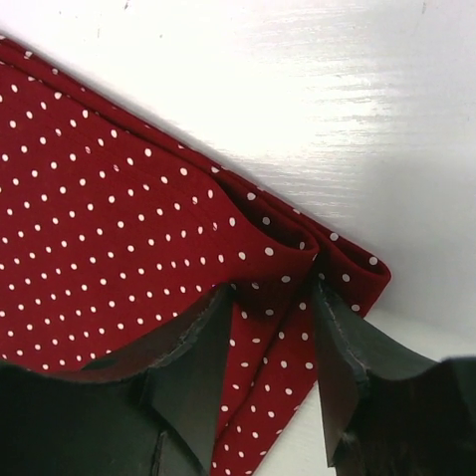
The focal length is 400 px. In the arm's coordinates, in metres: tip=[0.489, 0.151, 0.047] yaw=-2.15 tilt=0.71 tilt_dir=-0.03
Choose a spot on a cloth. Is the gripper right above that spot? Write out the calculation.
Cloth: pixel (93, 197)
Where the gripper would land: (271, 290)
Gap right in the image ≈ -0.084 m
Gap up in the image ≈ 0.031 m
Image right, in the arm's axes = (cos(yaw), sin(yaw)) = (cos(-2.15), sin(-2.15)) = (-0.547, -0.837)
Image up, in the arm's axes = (-sin(yaw), cos(yaw)) = (0.837, -0.547)
Move = gap right × image right + gap up × image up = -0.084 × (-0.547, -0.837) + 0.031 × (0.837, -0.547) = (0.072, 0.053) m
Goal = tip + move = (0.489, 0.151) + (0.072, 0.053) = (0.561, 0.204) m
Length of the move = √(0.072² + 0.053²) = 0.089 m
Lined up (within 0.02 m)? 0.089 ≥ 0.02, so no
